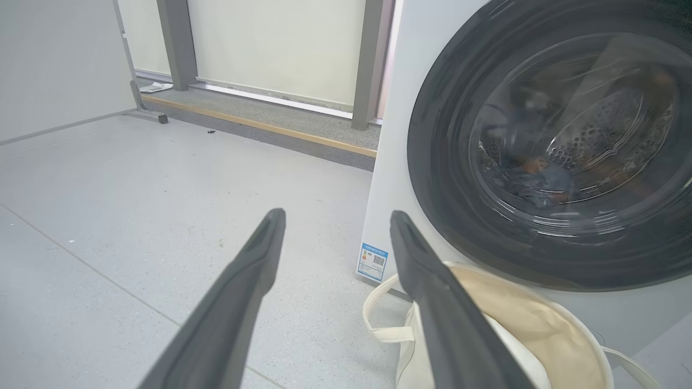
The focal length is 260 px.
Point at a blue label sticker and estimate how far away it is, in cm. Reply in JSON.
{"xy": [373, 262], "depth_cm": 61.2}
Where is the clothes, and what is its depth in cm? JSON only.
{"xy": [532, 181], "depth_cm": 46.8}
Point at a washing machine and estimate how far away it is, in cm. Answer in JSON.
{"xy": [397, 134], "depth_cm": 45.2}
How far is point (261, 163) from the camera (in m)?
1.065
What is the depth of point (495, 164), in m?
0.453
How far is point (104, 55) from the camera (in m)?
1.050
